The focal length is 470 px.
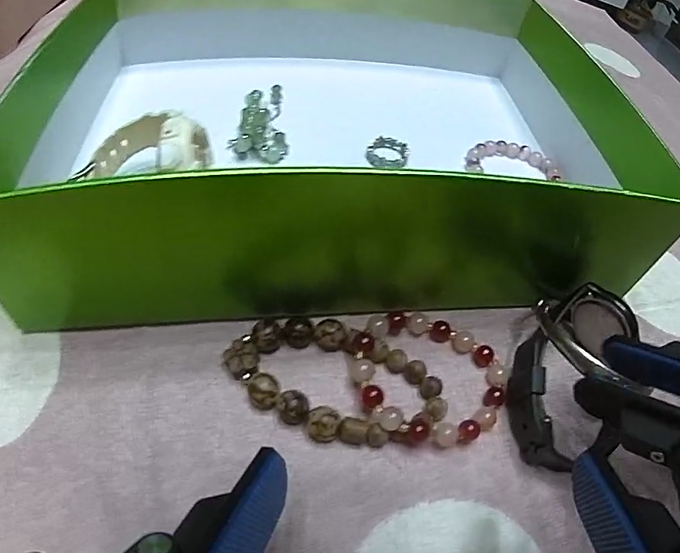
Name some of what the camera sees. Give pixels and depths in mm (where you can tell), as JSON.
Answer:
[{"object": "black watch", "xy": [530, 386], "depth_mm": 146}, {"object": "pink bead bracelet", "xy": [513, 159]}, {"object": "brown bead bracelet", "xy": [306, 380]}, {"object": "small ring", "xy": [388, 152]}, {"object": "cream bracelet", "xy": [156, 139]}, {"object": "red-and-pink bead bracelet", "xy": [436, 380]}]

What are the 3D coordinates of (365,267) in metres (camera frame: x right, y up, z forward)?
(0.008, 0.003, 0.157)

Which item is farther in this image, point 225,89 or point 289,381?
point 225,89

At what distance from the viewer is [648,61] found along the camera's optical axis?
17.88 inches

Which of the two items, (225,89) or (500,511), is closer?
(500,511)

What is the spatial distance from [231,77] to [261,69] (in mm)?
20

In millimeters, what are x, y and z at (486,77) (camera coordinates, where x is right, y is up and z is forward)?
(101, 148, 313)

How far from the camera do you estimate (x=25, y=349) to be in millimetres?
158

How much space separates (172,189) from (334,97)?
0.18 meters

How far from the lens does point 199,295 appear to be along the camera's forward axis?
0.16m

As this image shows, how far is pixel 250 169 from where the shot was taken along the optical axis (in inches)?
4.70

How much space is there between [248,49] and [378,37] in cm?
8.5

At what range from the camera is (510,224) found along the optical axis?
14.6 centimetres

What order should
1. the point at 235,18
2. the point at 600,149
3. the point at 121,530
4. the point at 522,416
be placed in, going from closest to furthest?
the point at 121,530, the point at 522,416, the point at 600,149, the point at 235,18

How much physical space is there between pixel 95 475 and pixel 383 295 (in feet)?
0.40

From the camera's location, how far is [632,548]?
0.206 feet

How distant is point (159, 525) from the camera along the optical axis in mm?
128

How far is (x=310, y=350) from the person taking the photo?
0.17 metres
